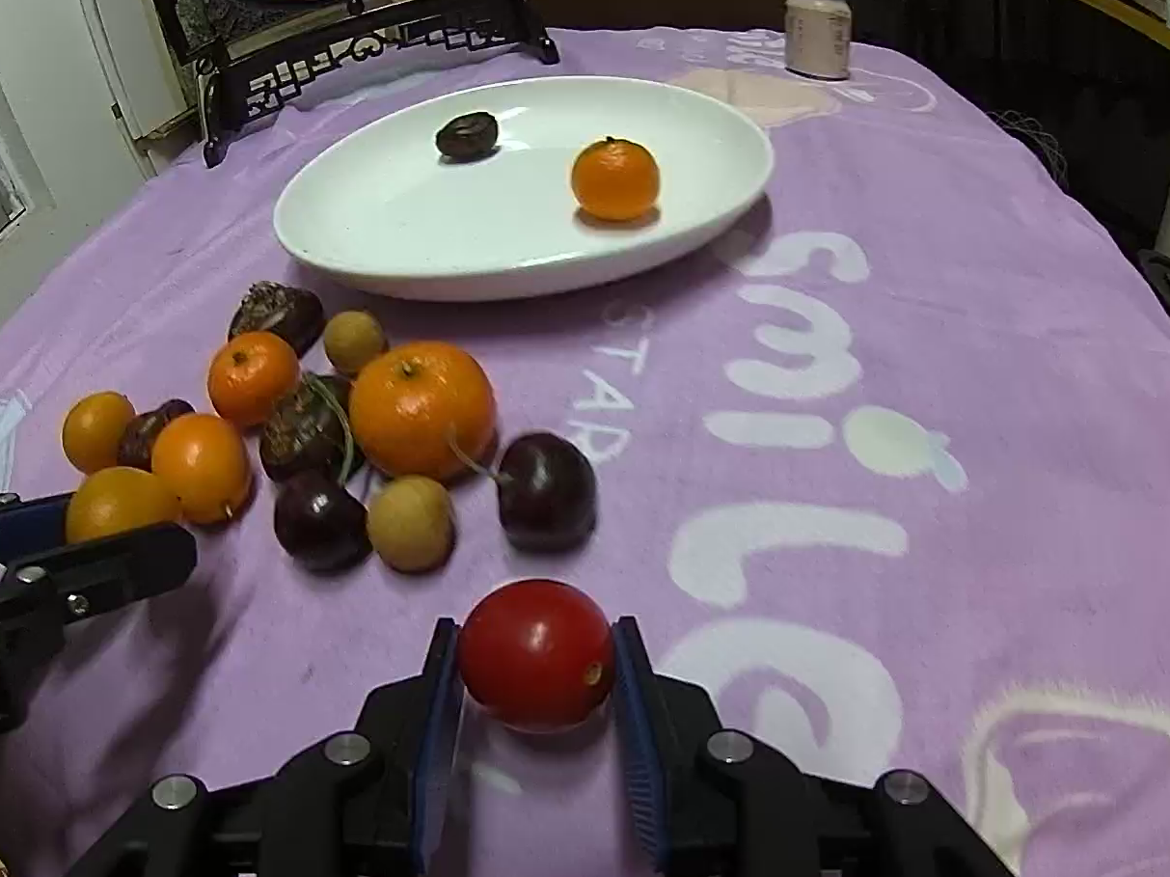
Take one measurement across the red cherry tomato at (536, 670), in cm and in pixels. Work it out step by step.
Physical span ~ 3.1 cm
Endpoints: (536, 579), (536, 733)
Span in pixels = 733 - 579 = 154 px
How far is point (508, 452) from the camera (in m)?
0.158
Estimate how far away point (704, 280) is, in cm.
22.7
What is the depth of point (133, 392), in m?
0.242
